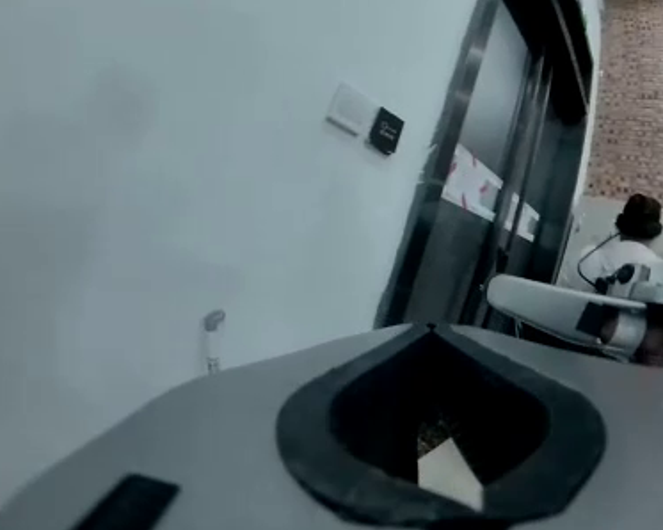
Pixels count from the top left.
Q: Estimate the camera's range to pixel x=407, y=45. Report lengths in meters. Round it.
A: 0.49 metres
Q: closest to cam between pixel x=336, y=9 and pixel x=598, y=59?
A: Pixel x=336, y=9
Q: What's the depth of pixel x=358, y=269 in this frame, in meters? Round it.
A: 0.67 metres
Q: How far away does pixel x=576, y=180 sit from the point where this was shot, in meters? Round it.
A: 1.74 metres
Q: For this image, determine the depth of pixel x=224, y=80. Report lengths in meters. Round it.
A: 0.38 metres
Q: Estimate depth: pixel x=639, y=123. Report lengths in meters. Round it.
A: 1.44 metres
